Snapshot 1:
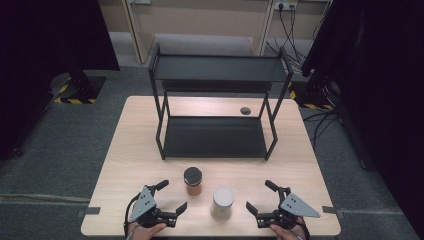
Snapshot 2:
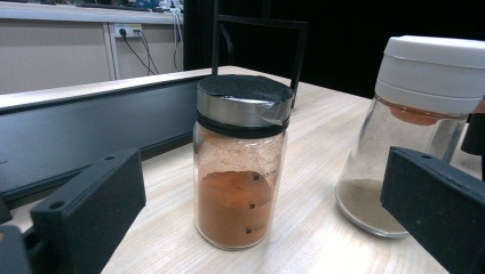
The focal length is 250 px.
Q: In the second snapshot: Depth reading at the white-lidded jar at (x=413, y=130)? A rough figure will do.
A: The distance from the camera to the white-lidded jar at (x=413, y=130) is 0.15 metres.
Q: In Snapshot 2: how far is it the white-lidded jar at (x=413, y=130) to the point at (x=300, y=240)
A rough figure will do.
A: The white-lidded jar at (x=413, y=130) and the point at (x=300, y=240) sit about 0.11 metres from each other.
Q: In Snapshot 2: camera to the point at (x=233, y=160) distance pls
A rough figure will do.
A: Relative to the camera, the point at (x=233, y=160) sits at a depth of 0.14 metres.
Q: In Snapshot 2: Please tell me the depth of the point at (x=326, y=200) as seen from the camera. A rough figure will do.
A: The distance from the camera to the point at (x=326, y=200) is 0.23 metres.
